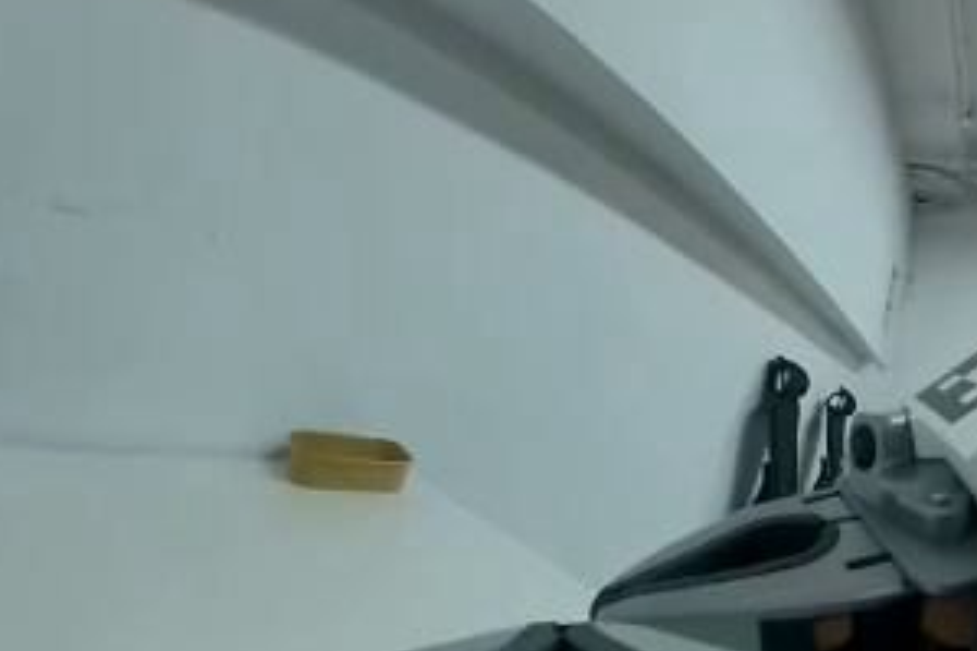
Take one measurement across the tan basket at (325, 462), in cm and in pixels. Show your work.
True size ≈ 16.6 cm
Edge pixels: (287, 458), (411, 467)
Size in the image = √((411 − 287)² + (467 − 458)²) = 124 px
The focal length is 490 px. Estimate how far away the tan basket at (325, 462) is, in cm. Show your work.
Depth = focal length × true size ÷ size in the image = 490 × 16.6 ÷ 124 = 65.6 cm
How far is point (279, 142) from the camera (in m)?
0.59
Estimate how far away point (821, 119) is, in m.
1.68
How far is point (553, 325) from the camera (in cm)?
105.6
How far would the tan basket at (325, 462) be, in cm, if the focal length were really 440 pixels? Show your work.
Depth = focal length × true size ÷ size in the image = 440 × 16.6 ÷ 124 = 58.9 cm
